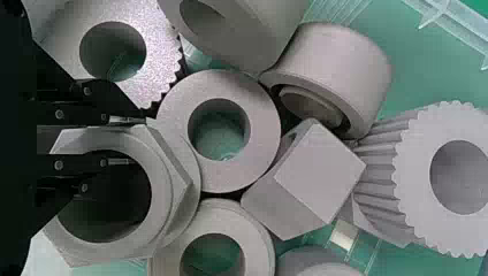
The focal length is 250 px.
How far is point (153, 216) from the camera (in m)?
0.14
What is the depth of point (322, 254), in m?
0.22
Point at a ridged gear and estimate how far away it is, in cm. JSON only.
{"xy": [397, 198], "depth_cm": 15.8}
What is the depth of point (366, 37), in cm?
16.9
